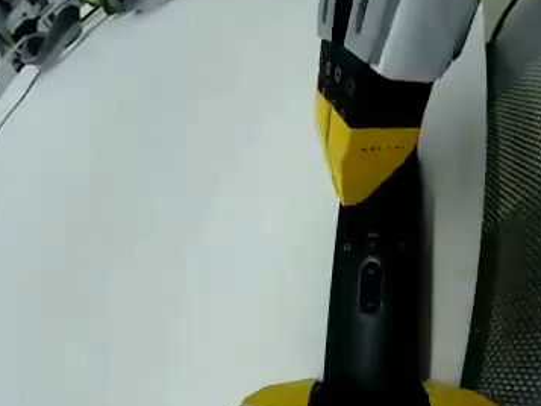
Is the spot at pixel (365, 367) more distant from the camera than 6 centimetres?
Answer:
yes
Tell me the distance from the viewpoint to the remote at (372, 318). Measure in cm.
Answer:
11.2 centimetres
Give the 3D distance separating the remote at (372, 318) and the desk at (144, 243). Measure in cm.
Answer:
13.8 centimetres
